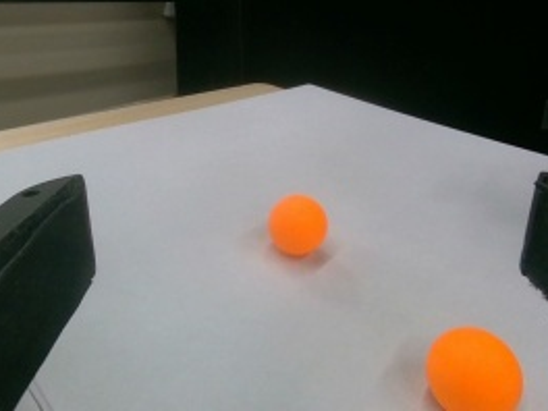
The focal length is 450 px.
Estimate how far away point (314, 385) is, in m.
0.215
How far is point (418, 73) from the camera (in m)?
1.070
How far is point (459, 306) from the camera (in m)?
0.277
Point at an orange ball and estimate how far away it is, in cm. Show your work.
Location: (474, 368)
Endpoints: (426, 368), (519, 368)
Apparent size = 519 - 426 = 93 px
Actual size ≈ 3.8 cm
Depth = focal length * actual size / apparent size = 450 * 3.8 / 93 = 18.4 cm
